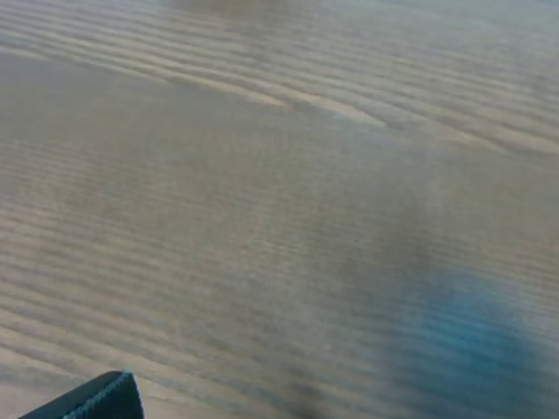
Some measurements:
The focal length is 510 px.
Question: How far into the scene is the spot at pixel x=75, y=197, counting from the camera? Answer in a sentence.
Answer: That's 10.7 in.

Question: How far away does the spot at pixel x=17, y=251 sit from the point where this was shot? Tell me briefly.
Answer: 10.0 in, roughly.

Question: Estimate the distance between the camera and the spot at pixel x=44, y=56. Tell me briefly.
Answer: Roughly 13.6 in from the viewpoint.

Question: dist the spot at pixel x=17, y=251 to the spot at pixel x=75, y=197? Answer in a sentence.
Answer: It's about 1.4 in.

